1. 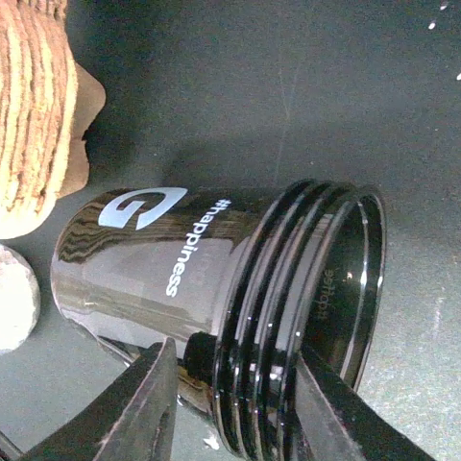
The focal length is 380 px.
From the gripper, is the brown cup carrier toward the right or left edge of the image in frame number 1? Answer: left
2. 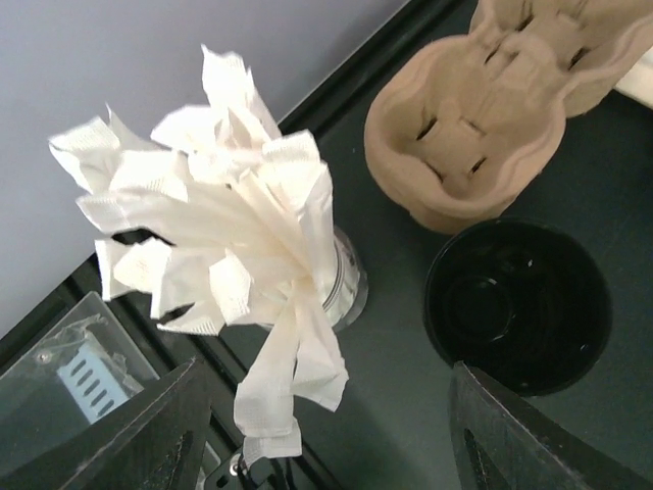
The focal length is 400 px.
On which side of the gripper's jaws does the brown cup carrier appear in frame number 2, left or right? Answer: right
